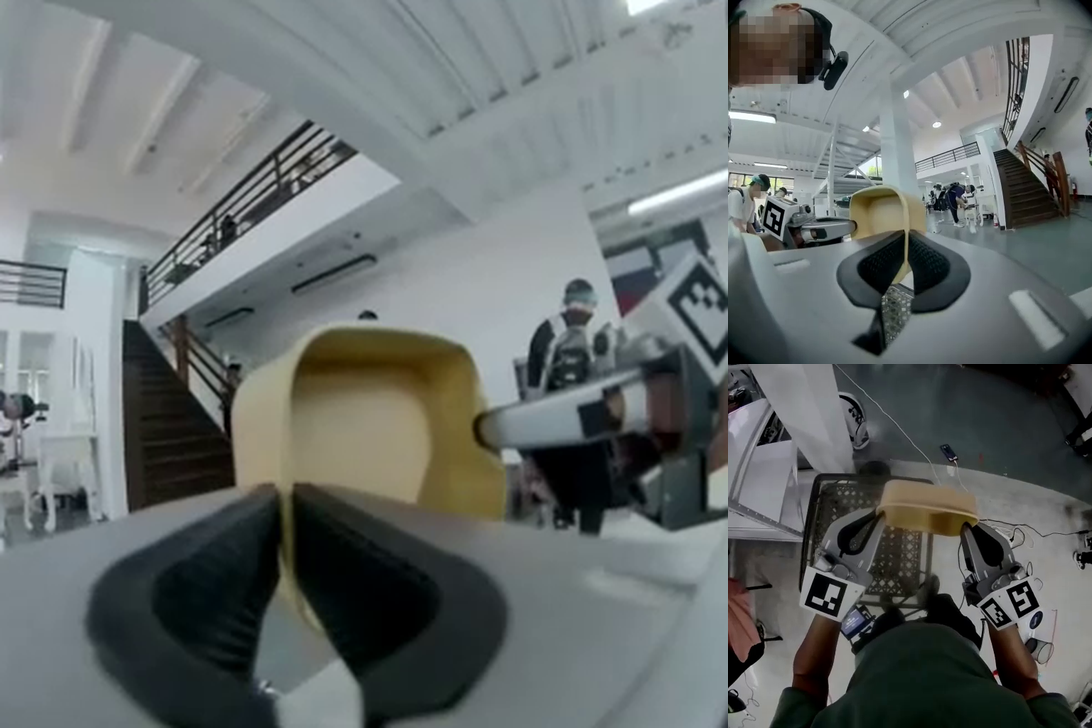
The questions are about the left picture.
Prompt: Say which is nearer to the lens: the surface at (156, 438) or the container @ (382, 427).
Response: the container @ (382, 427)

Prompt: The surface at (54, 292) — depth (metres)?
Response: 4.415m

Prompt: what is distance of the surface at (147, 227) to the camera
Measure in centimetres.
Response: 581.7cm

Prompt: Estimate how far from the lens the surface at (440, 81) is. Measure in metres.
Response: 1.659m

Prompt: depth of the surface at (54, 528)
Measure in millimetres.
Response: 1692mm

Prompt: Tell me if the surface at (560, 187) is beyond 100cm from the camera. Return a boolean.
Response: true

